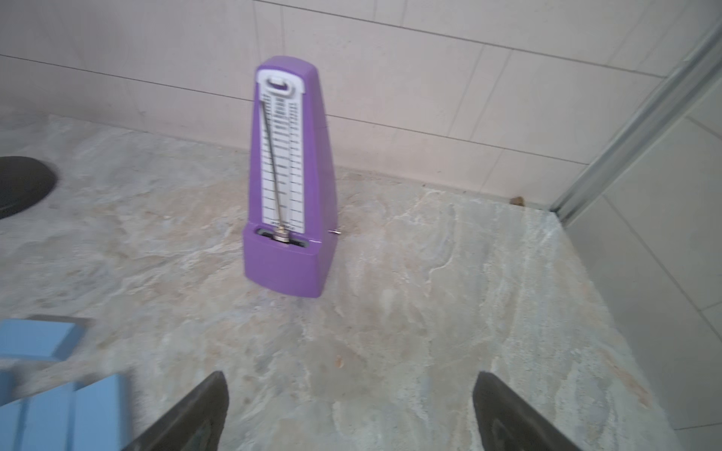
Which has more distance from the camera: the surface at (447, 150) or the surface at (101, 210)?
Answer: The surface at (447, 150).
what is distance between the surface at (607, 334) and the surface at (64, 235)
Answer: 68.0 cm.
What is the true 3D distance from the surface at (280, 31) to the surface at (276, 277)?
Answer: 30.5 cm.
distance camera the surface at (73, 94)
Answer: 42.8 cm.
distance from the surface at (447, 150) to the surface at (101, 210)?
Answer: 52.5 cm.
I want to know how far the surface at (280, 31) is from the camera.
Answer: 33.8 cm.
depth from camera for the surface at (64, 235)
Answer: 31.2 cm.
